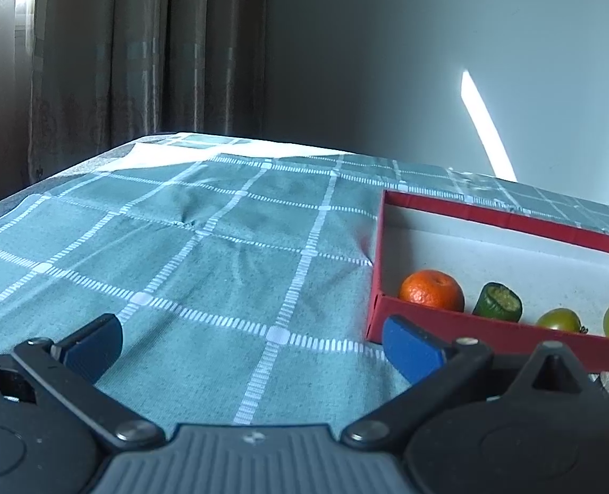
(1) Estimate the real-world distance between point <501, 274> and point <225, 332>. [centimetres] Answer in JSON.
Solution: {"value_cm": 24.1}
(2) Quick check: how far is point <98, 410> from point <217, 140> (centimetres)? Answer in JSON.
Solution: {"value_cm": 62.1}
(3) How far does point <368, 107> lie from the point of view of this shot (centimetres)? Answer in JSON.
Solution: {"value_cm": 117.9}
